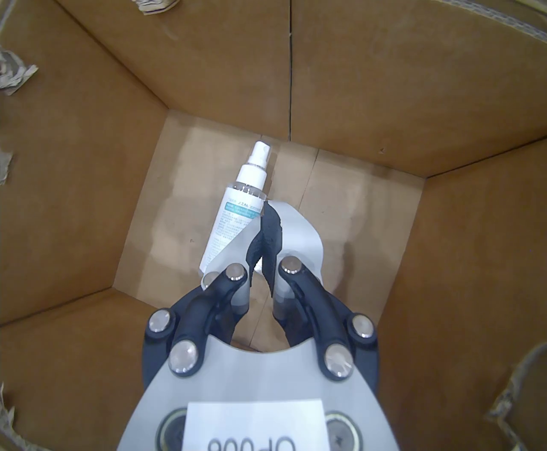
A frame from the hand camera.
**Question:** how far the white spray bottle at (x=237, y=213) from the point at (x=85, y=407)
In cm, please. Tell me briefly.
**Answer:** 15.8 cm

**Question:** how far the point at (x=483, y=346) from the point at (x=91, y=196)
In cm, please. Tell me briefly.
**Answer:** 28.9 cm

**Question:** how far the point at (x=114, y=127) from the point at (x=134, y=6)
In cm, please. Tell me briefly.
**Answer:** 10.6 cm

**Question:** how far the point at (x=456, y=390) from the point at (x=260, y=279)
In cm, please. Tell me briefly.
**Answer:** 16.2 cm

**Question:** Ranking the point at (x=91, y=196) and the point at (x=85, y=407) by distance from the camera, which comes out farther? Tell me briefly.
**Answer:** The farther one is the point at (x=91, y=196).

**Question:** What's the camera's distance to the white spray bottle at (x=237, y=213), in cm? Tell me briefly.
**Answer:** That's 18.2 cm.

